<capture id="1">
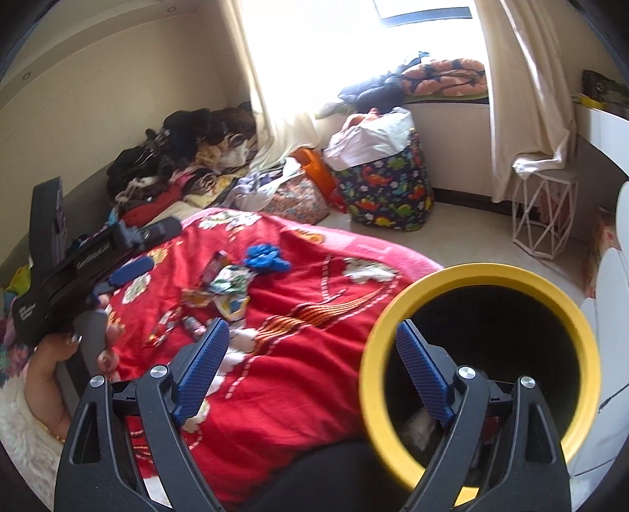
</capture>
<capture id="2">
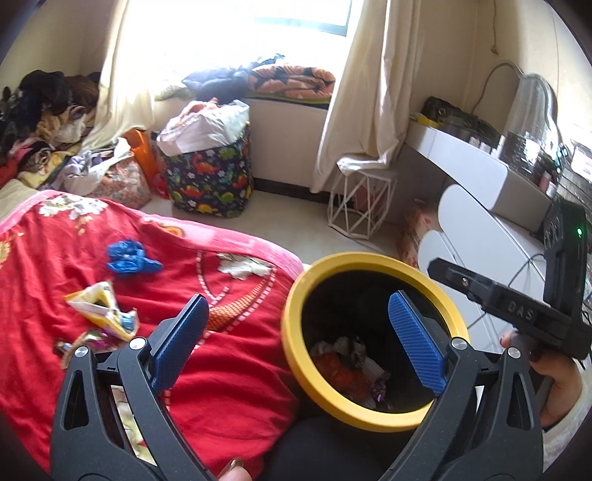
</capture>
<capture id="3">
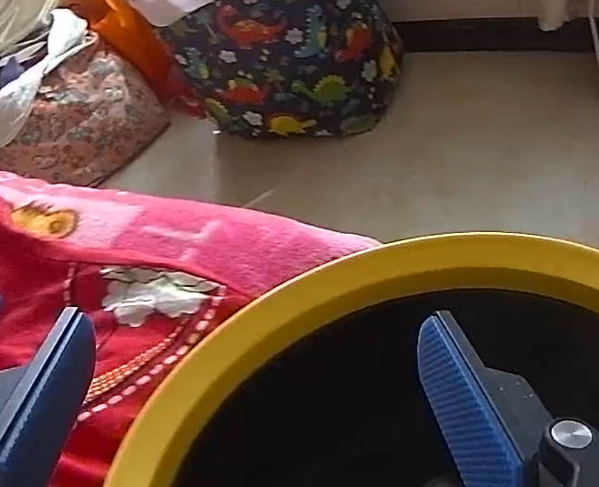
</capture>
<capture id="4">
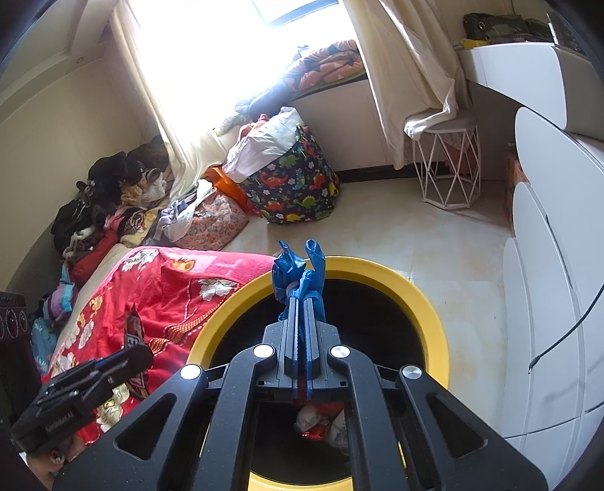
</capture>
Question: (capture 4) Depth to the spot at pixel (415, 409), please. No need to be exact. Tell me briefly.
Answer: Depth: 0.05 meters.

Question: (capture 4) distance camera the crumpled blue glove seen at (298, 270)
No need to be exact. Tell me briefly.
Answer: Around 0.15 meters.

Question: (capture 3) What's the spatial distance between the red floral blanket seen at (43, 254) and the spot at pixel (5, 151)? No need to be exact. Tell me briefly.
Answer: Around 1.11 meters, point to point.

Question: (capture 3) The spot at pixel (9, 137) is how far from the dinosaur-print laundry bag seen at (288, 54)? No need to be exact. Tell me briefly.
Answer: I get 0.74 meters.

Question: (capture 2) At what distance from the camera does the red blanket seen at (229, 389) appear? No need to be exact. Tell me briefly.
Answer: 0.18 meters.

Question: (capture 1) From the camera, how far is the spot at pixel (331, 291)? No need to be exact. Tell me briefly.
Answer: 0.33 meters, roughly.

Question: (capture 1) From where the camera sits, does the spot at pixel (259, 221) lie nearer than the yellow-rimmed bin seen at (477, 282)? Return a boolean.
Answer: false

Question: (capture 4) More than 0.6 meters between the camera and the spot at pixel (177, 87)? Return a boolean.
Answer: true

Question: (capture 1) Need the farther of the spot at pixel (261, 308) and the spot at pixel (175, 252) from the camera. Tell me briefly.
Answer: That's the spot at pixel (175, 252).

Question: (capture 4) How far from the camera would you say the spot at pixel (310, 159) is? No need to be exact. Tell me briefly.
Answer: About 1.17 meters from the camera.

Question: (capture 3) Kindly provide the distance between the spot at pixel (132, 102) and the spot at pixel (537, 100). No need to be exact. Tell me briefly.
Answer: ~1.08 meters

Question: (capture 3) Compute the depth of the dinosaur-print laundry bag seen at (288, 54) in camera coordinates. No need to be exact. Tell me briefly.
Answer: The depth is 1.13 meters.

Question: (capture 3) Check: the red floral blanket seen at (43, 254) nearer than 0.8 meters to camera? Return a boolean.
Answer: true

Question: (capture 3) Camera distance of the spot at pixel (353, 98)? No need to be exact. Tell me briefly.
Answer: The camera is 1.24 meters from the spot at pixel (353, 98).

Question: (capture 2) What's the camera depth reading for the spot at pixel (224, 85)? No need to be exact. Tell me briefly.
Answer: I'd estimate 1.12 meters.

